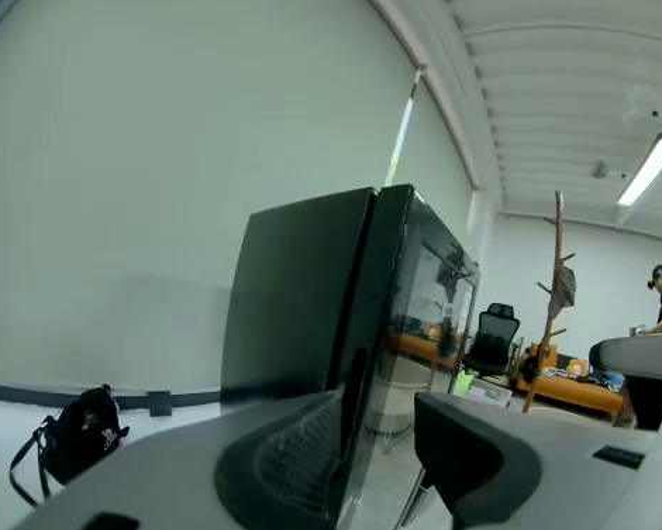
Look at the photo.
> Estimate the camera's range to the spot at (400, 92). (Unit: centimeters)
110.5 cm
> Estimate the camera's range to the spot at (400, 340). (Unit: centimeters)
18.9 cm
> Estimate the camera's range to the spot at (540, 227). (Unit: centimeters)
227.6 cm
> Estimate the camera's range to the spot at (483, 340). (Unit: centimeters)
207.4 cm
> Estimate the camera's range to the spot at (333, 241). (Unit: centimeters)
23.5 cm
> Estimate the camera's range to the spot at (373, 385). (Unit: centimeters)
16.7 cm
